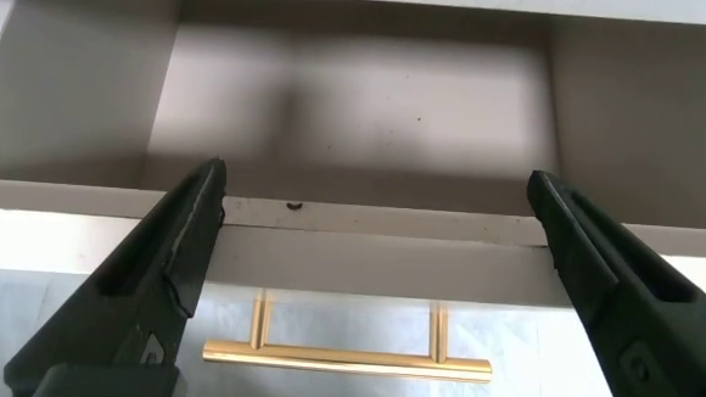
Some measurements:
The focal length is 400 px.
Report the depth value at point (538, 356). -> Roughly 23.7 inches from the viewpoint.
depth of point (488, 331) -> I'd estimate 24.1 inches.
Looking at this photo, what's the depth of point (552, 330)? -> Its depth is about 24.0 inches.
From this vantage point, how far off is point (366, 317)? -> 24.6 inches from the camera.
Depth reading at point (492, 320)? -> Depth: 24.3 inches.
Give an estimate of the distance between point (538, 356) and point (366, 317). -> About 10.3 inches.
